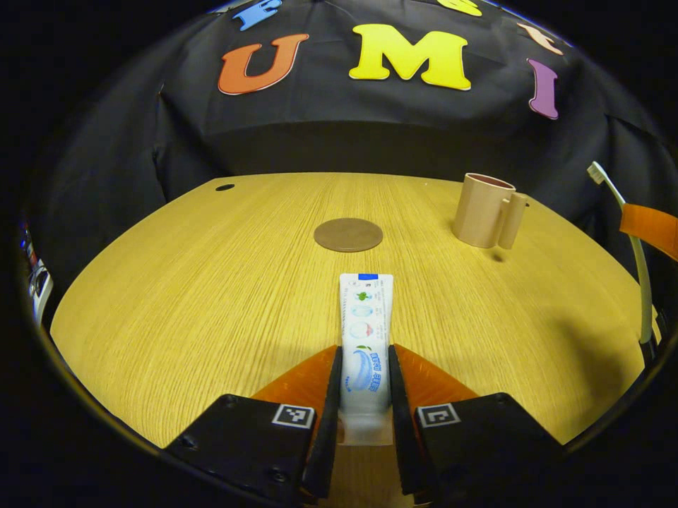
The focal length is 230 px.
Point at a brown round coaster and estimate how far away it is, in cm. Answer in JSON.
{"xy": [348, 234], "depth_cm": 29.3}
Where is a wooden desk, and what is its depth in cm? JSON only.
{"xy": [200, 282], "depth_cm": 19.7}
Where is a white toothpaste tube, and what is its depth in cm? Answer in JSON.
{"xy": [364, 331], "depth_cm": 14.1}
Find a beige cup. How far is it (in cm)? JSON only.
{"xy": [481, 211], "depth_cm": 26.1}
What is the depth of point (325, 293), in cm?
20.5
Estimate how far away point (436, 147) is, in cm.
54.5
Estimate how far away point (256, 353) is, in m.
0.144
